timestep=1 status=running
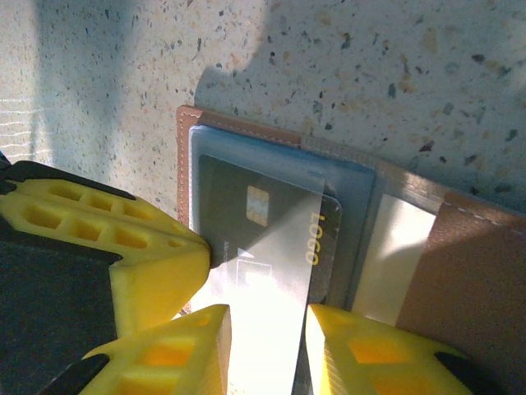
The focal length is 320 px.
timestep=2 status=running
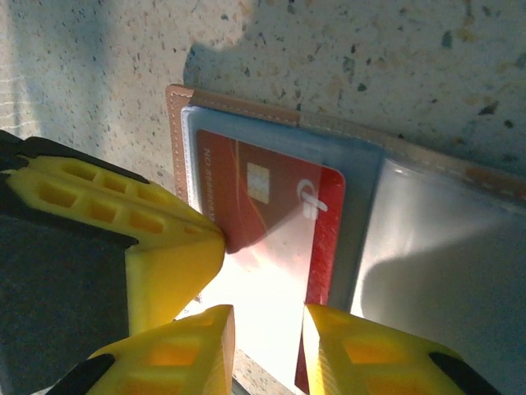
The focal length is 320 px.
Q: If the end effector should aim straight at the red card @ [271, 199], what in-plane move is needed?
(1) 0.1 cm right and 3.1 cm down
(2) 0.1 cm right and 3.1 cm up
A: 2
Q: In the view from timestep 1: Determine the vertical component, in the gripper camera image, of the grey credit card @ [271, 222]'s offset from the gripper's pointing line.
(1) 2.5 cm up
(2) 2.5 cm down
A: 1
